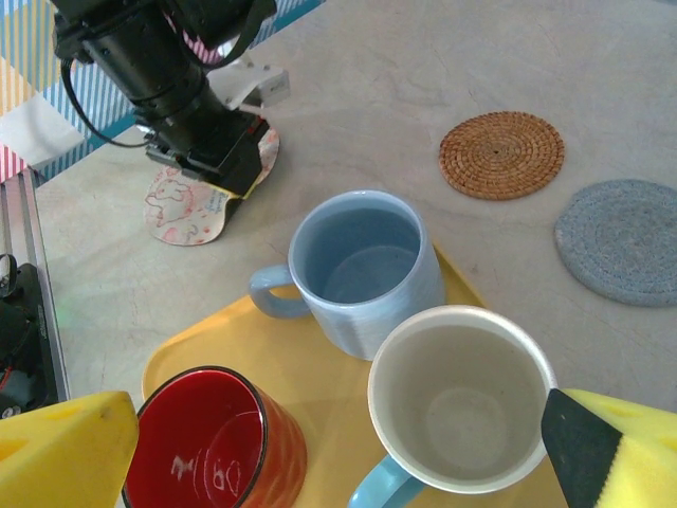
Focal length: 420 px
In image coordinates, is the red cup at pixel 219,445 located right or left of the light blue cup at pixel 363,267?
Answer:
Left.
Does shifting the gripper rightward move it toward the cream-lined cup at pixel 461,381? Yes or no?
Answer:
Yes.
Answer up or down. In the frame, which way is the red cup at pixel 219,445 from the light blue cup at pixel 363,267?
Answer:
Down.
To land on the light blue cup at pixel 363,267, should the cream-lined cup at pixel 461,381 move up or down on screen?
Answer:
Up.
